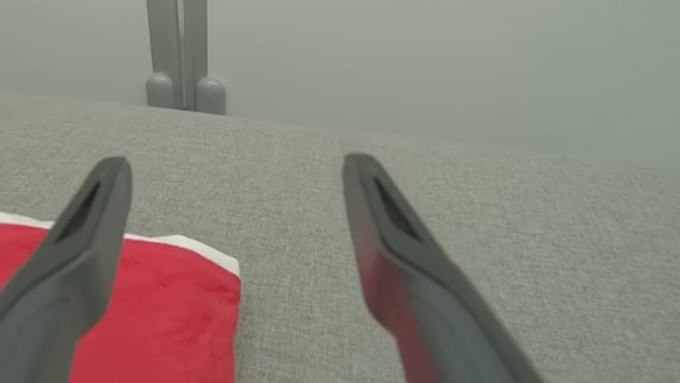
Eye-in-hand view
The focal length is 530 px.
Tell me the distance from the viewpoint to the spot at pixel column 69, row 269. Answer: Around 7.7 centimeters
How far is the spot at pixel column 225, row 214 from me, looking through this camera? Answer: Around 30.1 centimeters
Is the spot at pixel column 539, row 249 nearer to the camera than the spot at pixel column 519, row 72, or the other way round? Answer: The spot at pixel column 539, row 249
Is distance camera to the spot at pixel column 513, row 139 smaller than 29 centimeters? True or false? Answer: False
What's the distance from my viewpoint to the spot at pixel column 84, row 250? Answer: Around 8.0 centimeters
how far away is the spot at pixel column 225, row 214 from the spot at pixel column 519, row 72 Answer: Around 47.4 centimeters
